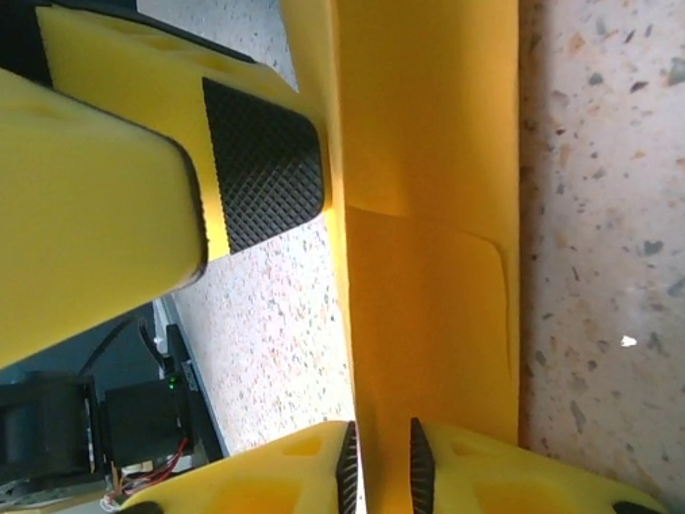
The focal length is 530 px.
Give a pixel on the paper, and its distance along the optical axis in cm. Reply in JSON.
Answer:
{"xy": [430, 191], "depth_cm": 8.9}

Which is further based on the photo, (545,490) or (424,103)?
(424,103)

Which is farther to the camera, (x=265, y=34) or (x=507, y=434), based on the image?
(x=265, y=34)

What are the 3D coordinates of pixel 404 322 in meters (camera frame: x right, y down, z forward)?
(0.011, 0.012, 0.095)

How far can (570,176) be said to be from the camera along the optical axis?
71mm

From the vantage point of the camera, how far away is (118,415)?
42.1 centimetres

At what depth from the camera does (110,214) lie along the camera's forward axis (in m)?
0.052

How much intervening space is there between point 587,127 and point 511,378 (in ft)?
0.131

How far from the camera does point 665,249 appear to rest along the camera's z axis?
0.194 feet

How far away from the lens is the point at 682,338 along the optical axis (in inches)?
2.30

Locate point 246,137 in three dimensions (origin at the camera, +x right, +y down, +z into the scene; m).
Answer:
(-0.015, -0.020, 0.087)

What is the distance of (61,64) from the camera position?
98 millimetres

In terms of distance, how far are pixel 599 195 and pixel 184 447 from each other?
42.4cm

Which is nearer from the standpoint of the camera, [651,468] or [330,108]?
[651,468]

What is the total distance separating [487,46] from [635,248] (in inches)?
1.44

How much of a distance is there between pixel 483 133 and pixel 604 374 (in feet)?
0.128

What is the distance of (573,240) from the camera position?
7.1 cm

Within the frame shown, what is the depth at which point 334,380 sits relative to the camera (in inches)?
6.34
